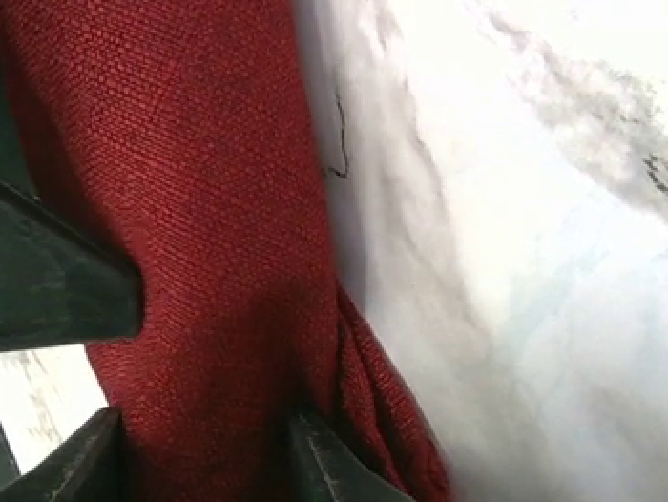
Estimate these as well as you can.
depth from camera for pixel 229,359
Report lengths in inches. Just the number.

4.8

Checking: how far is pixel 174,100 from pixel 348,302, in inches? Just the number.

1.8

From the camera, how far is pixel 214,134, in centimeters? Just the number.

11.7

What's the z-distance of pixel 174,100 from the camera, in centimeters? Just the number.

11.5

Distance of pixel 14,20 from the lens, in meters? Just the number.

0.117

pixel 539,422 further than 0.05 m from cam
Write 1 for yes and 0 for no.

1

